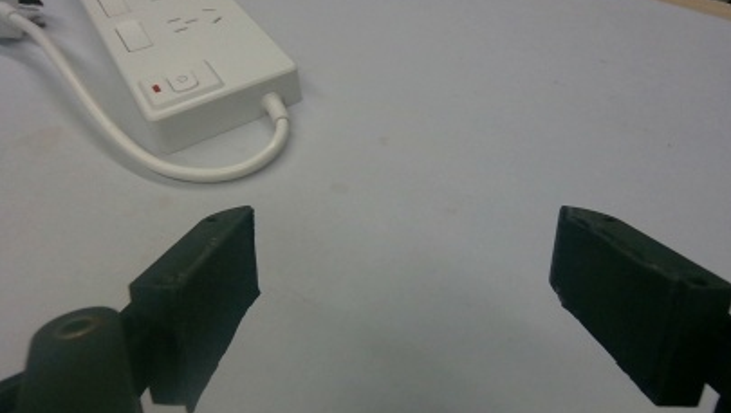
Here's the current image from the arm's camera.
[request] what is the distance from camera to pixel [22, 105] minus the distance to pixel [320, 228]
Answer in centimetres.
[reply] By about 3.9 centimeters.
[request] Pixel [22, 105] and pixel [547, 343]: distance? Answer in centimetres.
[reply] Estimated: 30.9 centimeters.
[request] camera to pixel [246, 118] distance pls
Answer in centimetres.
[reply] It's roughly 22.6 centimeters from the lens.
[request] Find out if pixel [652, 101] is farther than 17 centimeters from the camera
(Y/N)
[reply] Y.
